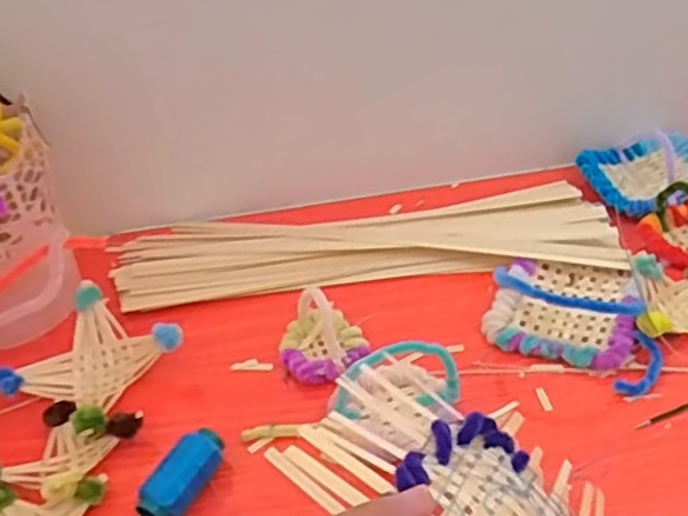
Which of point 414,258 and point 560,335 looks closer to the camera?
point 560,335

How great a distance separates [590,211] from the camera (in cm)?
56.6

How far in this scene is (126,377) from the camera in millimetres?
502

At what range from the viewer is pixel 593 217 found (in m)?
0.562

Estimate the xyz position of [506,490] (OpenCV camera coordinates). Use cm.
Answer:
(6.5, 9.2, 29.9)

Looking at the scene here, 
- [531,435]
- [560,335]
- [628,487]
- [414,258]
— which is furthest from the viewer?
[414,258]

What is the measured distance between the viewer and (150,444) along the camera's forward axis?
459mm

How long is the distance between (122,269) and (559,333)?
0.309 metres

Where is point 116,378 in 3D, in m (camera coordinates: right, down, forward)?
(-0.142, 0.077, 0.501)

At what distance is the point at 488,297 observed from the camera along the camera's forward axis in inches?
19.91

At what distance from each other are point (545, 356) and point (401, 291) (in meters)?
0.113

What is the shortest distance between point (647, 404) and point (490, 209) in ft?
0.679

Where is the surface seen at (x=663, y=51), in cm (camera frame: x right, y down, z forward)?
(25.0, -16.1, 59.2)

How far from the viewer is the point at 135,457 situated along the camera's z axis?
45.4cm

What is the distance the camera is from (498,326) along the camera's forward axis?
1.592ft

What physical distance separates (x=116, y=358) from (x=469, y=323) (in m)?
0.227

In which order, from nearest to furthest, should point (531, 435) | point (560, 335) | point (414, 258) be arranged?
point (531, 435) < point (560, 335) < point (414, 258)

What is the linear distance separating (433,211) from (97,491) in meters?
0.305

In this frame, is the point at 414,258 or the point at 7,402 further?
the point at 414,258

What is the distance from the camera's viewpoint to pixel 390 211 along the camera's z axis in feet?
1.987

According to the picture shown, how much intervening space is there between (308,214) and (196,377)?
0.173 m

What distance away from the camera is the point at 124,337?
513mm

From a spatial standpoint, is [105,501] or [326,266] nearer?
[105,501]
